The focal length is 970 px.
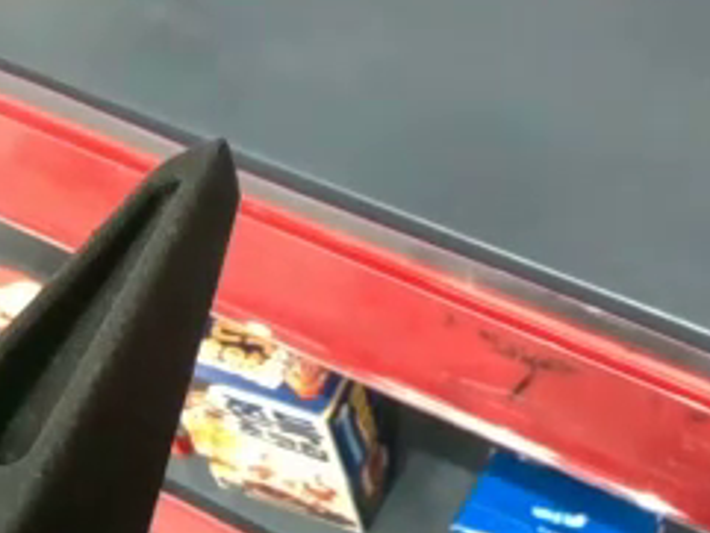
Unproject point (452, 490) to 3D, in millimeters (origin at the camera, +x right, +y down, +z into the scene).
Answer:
(63, 142, 622)

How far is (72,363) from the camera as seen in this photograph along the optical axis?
0.314 ft

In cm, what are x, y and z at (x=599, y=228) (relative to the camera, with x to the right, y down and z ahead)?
(6.6, -1.0, 25.5)

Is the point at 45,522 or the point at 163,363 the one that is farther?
the point at 163,363

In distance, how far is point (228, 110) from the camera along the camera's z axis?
299 mm

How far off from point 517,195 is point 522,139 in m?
0.021

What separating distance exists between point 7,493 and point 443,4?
262mm

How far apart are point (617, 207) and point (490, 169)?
0.038m

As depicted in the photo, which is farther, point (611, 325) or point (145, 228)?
point (611, 325)

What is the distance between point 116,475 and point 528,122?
0.688ft

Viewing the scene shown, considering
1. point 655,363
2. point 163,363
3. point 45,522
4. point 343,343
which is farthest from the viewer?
point 343,343

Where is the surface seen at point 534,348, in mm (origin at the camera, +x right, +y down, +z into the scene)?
(47, 22, 251)

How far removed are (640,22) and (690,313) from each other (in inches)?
4.37

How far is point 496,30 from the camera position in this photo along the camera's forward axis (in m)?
0.304

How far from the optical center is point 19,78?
31.6cm

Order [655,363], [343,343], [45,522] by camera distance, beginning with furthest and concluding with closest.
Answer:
[343,343] > [655,363] > [45,522]

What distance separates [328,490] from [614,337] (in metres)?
0.377

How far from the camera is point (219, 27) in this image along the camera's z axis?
1.049 feet

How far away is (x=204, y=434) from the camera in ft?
2.004

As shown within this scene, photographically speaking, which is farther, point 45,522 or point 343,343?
point 343,343

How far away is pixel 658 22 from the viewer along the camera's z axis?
29.8 centimetres

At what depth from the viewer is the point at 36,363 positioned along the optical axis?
9.5cm

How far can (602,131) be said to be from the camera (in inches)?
10.84
